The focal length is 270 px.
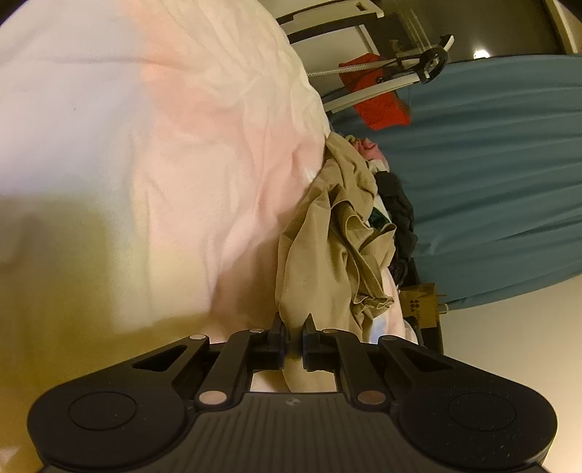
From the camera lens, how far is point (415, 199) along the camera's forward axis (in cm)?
150.1

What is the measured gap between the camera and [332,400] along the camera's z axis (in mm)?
61

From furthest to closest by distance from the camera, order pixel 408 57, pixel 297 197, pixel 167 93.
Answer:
pixel 408 57 > pixel 297 197 > pixel 167 93

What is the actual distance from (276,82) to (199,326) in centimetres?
31.9

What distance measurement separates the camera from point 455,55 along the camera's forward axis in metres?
1.041

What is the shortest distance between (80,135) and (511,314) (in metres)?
2.406

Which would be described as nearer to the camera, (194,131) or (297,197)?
(194,131)

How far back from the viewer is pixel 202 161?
7.15 inches

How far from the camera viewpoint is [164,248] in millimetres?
142

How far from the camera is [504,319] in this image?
1.603 m

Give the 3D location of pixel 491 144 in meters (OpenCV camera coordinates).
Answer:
(1.117, -0.636, 1.148)

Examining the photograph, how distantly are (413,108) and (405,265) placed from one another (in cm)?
83.8

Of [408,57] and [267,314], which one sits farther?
[408,57]

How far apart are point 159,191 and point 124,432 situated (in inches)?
5.33

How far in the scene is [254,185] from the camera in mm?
234

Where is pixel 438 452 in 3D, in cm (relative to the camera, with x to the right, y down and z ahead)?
(2.9, 4.0, 3.8)

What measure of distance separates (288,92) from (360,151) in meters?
0.973

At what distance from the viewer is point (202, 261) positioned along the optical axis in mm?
165

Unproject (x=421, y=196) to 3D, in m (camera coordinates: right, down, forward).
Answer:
(0.758, -0.358, 1.479)

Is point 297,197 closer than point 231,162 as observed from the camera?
No

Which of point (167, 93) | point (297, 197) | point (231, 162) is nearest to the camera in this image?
point (167, 93)

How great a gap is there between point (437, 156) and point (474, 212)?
0.440 m

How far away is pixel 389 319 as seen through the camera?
0.616 metres
